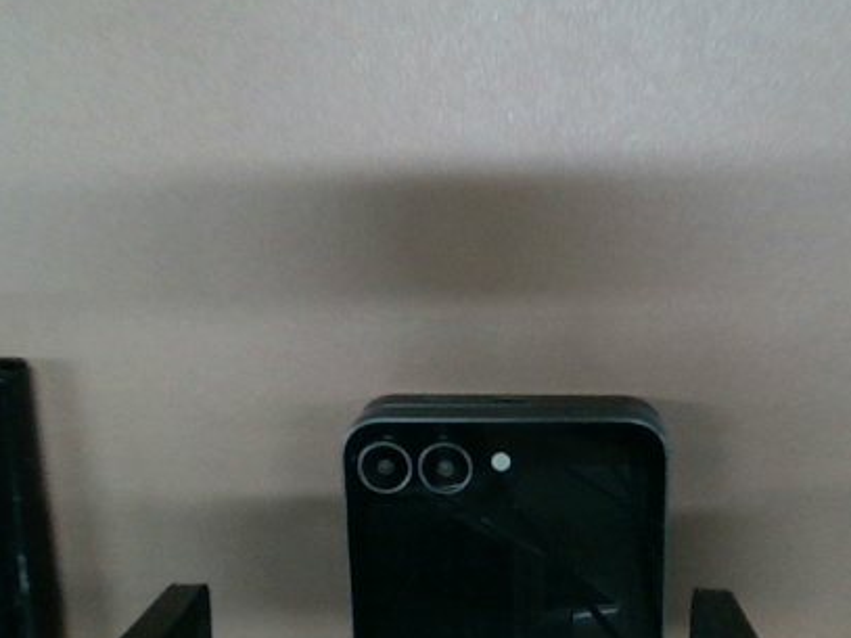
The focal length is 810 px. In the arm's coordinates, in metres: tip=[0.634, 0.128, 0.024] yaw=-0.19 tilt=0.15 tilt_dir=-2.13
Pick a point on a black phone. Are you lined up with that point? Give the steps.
Black phone: pixel (504, 570)
Spot straight below the gripper: (459, 575)
Error right in the image ≈ 0.010 m
Error up in the image ≈ 0.001 m
Image right, in the arm's axes = (cos(yaw), sin(yaw)) = (cos(-0.19), sin(-0.19)) = (0.982, -0.189)
Image up, in the arm's axes = (-sin(yaw), cos(yaw)) = (0.189, 0.982)
Move = error right * image right + error up * image up = 0.010 * (0.982, -0.189) + 0.001 * (0.189, 0.982) = (0.010, -0.001) m
Target = tip + move = (0.634, 0.128) + (0.010, -0.001) = (0.644, 0.127) m
Length of the move = sqrt(0.010^2 + (-0.001)^2) = 0.010 m
Lined up (within 0.02 m)? 0.010 < 0.02, so yes
